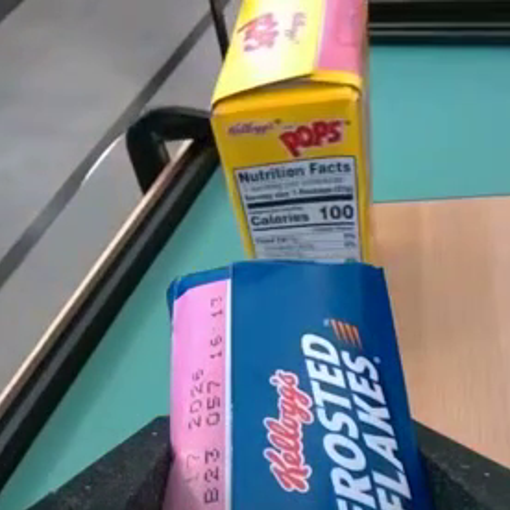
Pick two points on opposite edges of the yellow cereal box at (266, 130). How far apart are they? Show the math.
Real size ≈ 4.3 cm
Edge pixels: (213, 130), (366, 130)
Size in pixels = 366 - 213 = 153 px
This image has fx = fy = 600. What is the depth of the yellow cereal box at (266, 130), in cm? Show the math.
Depth = focal length · real size / size in pixels = 600 · 4.3 / 153 = 16.9 cm
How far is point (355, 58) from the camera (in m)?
0.166
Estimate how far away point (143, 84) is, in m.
2.342
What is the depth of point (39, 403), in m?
0.307
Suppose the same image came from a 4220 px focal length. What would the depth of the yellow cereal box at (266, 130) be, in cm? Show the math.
Depth = focal length · real size / size in pixels = 4220 · 4.3 / 153 = 118.6 cm
